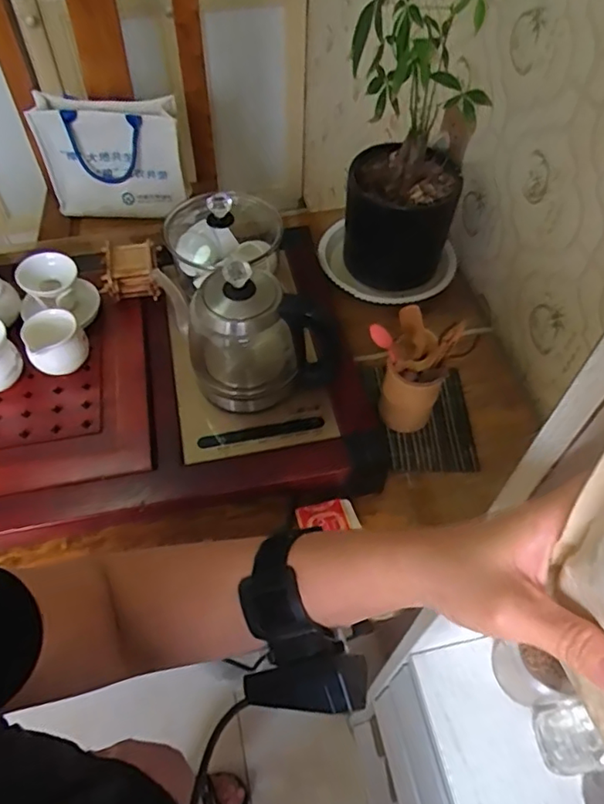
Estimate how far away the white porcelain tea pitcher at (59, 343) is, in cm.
75.9
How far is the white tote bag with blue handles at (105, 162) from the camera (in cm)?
138.2
